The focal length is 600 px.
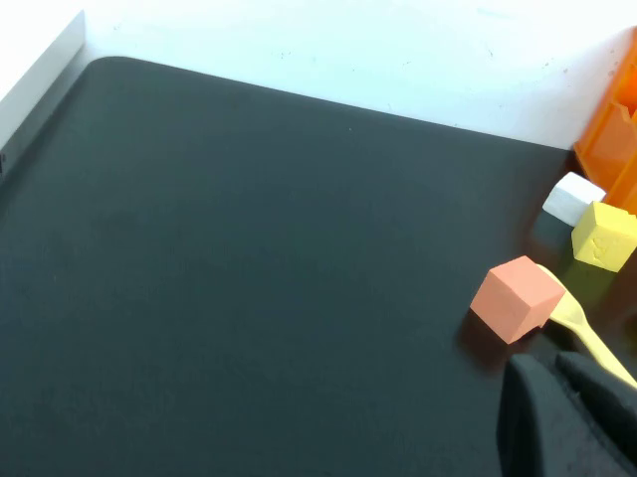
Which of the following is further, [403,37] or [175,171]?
[403,37]

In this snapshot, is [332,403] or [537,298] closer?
[332,403]

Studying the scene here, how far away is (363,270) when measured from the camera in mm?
428

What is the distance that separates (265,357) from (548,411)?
0.274 m

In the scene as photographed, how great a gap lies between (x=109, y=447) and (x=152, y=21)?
436mm

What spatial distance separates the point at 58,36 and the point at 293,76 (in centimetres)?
21.9

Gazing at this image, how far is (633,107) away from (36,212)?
1.730ft

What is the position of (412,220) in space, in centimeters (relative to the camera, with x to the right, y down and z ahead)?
(7.9, -2.2, 48.8)

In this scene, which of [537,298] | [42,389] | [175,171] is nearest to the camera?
[42,389]

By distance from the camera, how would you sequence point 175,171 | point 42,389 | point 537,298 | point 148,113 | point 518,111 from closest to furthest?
1. point 42,389
2. point 537,298
3. point 175,171
4. point 148,113
5. point 518,111

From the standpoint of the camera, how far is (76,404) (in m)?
0.307

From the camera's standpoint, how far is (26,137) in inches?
19.41

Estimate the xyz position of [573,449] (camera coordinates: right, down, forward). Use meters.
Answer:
(0.034, 0.027, 0.079)

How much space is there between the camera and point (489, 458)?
13.05 inches

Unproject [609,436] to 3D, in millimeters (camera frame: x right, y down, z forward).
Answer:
(41, 26, 84)

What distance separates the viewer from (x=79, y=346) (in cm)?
33.3

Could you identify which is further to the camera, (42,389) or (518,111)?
(518,111)

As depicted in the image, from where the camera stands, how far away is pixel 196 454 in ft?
0.980

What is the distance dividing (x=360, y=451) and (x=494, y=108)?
0.422m

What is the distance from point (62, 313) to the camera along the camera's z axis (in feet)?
1.142

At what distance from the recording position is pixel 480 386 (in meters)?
0.369

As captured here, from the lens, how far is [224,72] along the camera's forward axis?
614 millimetres

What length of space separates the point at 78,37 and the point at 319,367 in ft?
1.407
